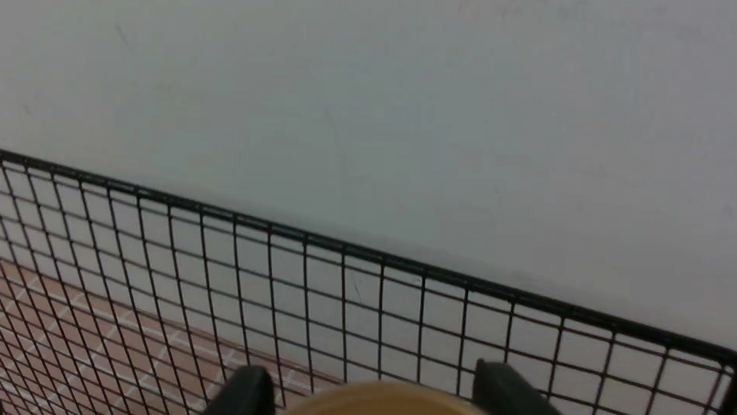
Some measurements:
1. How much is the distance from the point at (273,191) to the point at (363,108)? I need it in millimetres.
92 mm
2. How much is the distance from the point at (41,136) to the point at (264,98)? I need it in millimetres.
191 mm
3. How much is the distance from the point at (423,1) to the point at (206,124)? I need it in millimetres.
157 mm
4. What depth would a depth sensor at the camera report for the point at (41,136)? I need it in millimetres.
467 mm
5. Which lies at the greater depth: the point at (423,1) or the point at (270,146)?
the point at (270,146)
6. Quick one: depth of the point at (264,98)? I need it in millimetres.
371 mm
